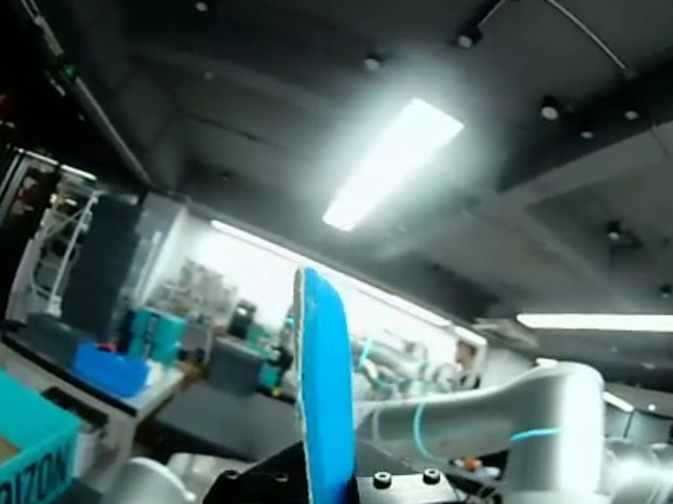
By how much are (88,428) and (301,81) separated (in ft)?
9.610

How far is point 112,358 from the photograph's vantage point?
127.2 cm

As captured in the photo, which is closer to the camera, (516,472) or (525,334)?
(516,472)

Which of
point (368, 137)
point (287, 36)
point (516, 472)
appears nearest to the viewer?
point (516, 472)

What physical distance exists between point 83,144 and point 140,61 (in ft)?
5.921

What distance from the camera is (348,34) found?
7.247 feet

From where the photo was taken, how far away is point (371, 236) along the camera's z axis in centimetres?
504.5

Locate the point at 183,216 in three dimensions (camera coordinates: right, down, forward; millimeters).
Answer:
(-2416, -632, 5305)

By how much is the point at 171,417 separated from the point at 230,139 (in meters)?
3.644

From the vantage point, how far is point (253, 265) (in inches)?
209.18

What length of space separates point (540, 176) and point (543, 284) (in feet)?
7.567

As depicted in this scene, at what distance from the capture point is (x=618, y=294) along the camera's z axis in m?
3.048

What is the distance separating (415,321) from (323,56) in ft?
13.100

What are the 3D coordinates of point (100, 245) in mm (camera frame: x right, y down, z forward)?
(-1262, -90, 1622)

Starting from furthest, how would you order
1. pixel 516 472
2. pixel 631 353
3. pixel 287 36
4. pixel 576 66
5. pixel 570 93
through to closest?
pixel 631 353 > pixel 287 36 > pixel 570 93 > pixel 576 66 > pixel 516 472

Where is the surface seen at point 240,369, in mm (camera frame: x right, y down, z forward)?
(-627, 753, 2164)

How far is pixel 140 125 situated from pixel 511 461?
197.16 inches

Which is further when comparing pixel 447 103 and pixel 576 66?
pixel 447 103

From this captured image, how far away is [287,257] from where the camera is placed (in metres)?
5.456

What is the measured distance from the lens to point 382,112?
2840 millimetres

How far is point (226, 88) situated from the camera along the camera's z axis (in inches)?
127.80

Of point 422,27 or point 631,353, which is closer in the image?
point 422,27

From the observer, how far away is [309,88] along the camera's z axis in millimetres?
2896
